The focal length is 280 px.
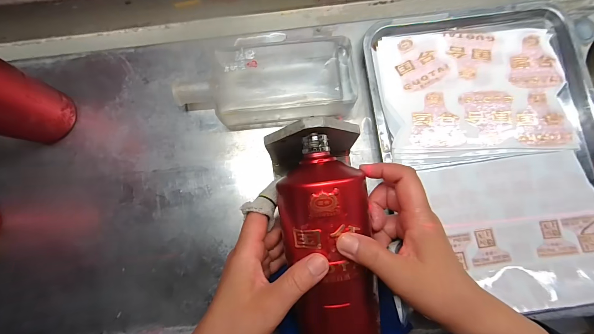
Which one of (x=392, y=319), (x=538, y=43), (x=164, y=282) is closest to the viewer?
(x=392, y=319)

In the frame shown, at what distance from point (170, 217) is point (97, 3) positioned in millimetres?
322

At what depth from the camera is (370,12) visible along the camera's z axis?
448 mm

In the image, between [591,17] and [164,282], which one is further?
[591,17]

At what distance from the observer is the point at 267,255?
28.5 centimetres

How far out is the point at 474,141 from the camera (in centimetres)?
37.4

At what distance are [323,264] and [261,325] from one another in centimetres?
6.4

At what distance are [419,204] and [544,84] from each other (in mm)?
317

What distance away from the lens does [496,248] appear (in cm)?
35.4

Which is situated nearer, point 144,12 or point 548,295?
point 548,295

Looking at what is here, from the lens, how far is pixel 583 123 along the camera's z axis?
380 mm

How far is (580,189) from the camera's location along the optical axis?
1.197 feet

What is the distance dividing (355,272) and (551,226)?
0.290 m

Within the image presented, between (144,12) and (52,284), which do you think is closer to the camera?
(52,284)

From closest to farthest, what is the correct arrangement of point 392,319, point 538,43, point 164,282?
1. point 392,319
2. point 164,282
3. point 538,43

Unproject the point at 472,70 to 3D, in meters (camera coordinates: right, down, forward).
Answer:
(0.242, -0.133, 0.392)

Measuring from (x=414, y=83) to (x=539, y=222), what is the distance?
0.777 ft

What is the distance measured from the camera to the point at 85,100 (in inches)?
15.67

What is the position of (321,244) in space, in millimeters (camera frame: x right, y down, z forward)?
(19, 63, 230)

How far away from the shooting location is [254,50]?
354 millimetres

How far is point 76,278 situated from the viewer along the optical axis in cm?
36.0

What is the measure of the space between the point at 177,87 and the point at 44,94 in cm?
15.7

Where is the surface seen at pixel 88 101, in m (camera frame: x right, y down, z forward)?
(-0.291, -0.091, 0.398)
